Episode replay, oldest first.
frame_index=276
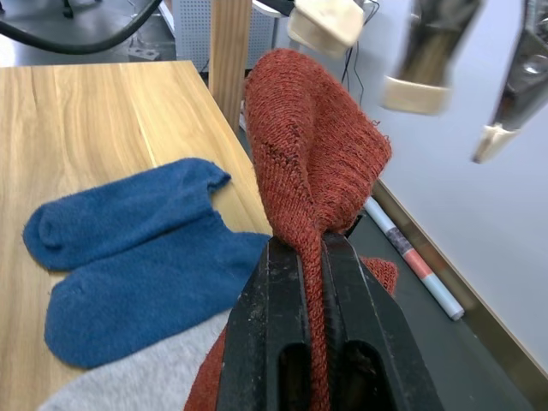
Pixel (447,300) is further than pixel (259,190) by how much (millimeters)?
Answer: 932 millimetres more distance.
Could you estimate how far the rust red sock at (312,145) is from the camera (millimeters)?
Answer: The depth is 101 millimetres.
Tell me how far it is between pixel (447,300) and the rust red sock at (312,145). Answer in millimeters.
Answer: That's roughly 1107 millimetres.
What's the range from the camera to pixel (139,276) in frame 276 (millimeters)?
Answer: 259 millimetres or so.
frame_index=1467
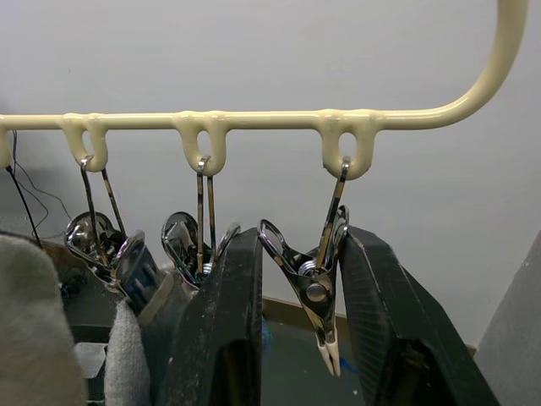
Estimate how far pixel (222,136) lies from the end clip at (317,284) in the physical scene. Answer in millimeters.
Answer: The distance is about 54 millimetres.
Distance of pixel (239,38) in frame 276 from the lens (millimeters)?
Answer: Close to 414 millimetres.
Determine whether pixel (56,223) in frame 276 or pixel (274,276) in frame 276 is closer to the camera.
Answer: Pixel (274,276) in frame 276, it seems.
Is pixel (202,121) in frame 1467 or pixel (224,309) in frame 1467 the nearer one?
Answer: Pixel (224,309) in frame 1467 is nearer.
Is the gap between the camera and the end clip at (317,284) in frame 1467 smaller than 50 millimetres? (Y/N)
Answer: N
